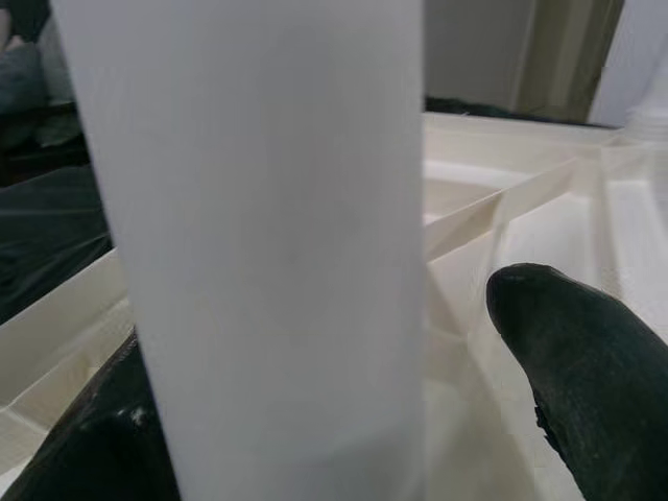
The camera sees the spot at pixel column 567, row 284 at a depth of 8.0cm.
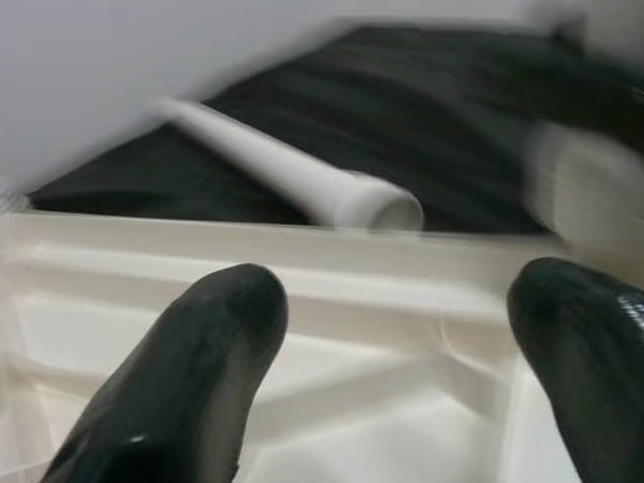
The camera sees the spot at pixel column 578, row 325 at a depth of 7.1cm.
